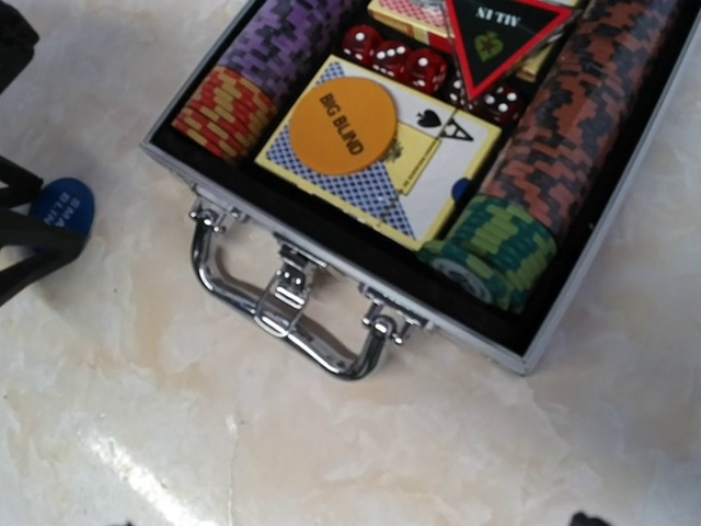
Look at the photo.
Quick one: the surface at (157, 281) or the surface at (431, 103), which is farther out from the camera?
the surface at (157, 281)
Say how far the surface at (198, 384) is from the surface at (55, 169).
6.5 in
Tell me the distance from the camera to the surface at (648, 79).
8.3 in
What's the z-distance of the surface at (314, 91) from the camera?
9.8 in
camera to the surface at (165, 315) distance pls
10.5 in
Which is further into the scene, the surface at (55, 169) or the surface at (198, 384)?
the surface at (55, 169)
